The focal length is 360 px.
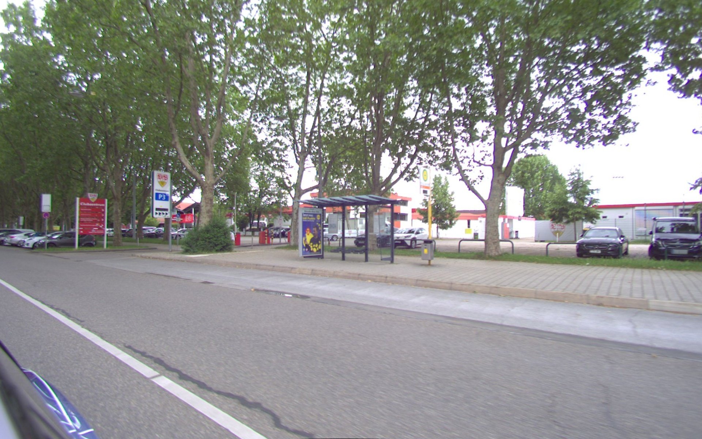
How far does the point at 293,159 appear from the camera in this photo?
3039 centimetres

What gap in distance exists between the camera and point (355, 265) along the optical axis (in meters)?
13.6

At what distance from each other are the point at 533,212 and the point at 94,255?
74081 millimetres

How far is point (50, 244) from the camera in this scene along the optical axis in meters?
27.8

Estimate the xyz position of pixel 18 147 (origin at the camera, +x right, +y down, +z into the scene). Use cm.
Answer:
(-3947, -829, 4400)

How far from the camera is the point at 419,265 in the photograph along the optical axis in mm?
13166

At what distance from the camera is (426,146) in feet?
68.2

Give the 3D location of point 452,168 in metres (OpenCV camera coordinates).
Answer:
(6.19, -2.81, 21.00)

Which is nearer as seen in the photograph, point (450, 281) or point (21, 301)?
point (21, 301)

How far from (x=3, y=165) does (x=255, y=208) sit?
3061 centimetres

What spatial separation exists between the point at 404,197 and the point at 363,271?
5871cm

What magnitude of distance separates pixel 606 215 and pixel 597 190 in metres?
4.23

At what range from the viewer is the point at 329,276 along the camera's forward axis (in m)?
12.0

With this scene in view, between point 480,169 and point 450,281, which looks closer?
point 450,281

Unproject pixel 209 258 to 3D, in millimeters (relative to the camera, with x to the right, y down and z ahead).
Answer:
(-6399, 1860, 17194)

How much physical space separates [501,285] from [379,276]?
11.2ft

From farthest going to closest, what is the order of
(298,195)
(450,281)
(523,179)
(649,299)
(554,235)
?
1. (554,235)
2. (298,195)
3. (523,179)
4. (450,281)
5. (649,299)

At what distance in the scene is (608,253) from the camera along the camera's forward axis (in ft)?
57.2

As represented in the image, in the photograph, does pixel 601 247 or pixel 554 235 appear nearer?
pixel 601 247

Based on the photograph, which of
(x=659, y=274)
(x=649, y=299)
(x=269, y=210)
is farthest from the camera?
(x=269, y=210)

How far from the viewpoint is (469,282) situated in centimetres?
935

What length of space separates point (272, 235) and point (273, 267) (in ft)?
66.7

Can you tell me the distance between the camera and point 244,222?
229ft
